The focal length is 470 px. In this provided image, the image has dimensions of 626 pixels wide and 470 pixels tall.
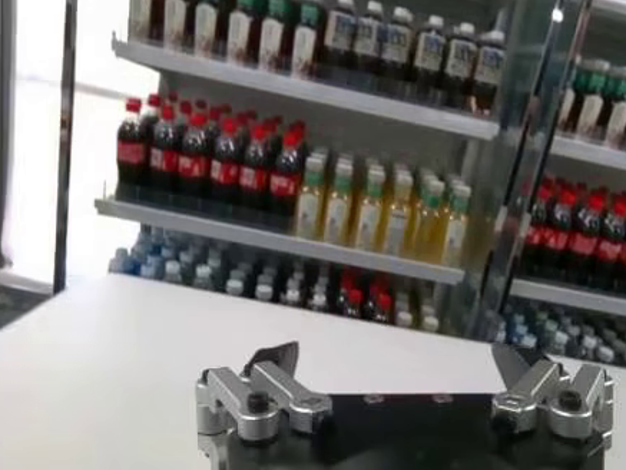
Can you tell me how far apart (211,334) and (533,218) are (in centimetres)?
85.6

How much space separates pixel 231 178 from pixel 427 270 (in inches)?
20.11

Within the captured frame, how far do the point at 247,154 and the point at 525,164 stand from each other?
2.029 ft

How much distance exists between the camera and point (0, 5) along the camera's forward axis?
164.4cm

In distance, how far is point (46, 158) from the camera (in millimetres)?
1806

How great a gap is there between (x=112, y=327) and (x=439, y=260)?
2.616ft

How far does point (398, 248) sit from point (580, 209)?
47.4cm

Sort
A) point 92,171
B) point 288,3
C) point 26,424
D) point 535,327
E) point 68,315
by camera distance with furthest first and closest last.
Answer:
point 92,171 → point 535,327 → point 288,3 → point 68,315 → point 26,424

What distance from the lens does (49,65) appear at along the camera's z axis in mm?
1708

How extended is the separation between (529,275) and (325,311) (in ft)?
1.72

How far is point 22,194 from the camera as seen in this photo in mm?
1853

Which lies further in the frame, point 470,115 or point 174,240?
point 174,240

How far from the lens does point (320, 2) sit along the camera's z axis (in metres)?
1.05

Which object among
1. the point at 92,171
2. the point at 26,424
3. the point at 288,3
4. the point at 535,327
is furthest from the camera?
the point at 92,171

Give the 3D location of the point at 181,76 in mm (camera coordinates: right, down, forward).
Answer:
(-368, -448, 1387)

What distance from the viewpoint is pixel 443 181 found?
118.3cm

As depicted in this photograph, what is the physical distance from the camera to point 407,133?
1.35m

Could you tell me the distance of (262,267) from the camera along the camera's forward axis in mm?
1323

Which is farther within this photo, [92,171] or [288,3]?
[92,171]

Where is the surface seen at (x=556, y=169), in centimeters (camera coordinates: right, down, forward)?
(73.0, -19.6, 132.8)

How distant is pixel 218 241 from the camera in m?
1.35

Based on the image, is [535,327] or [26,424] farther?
[535,327]

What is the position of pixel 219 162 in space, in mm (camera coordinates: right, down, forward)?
(-209, -165, 1112)
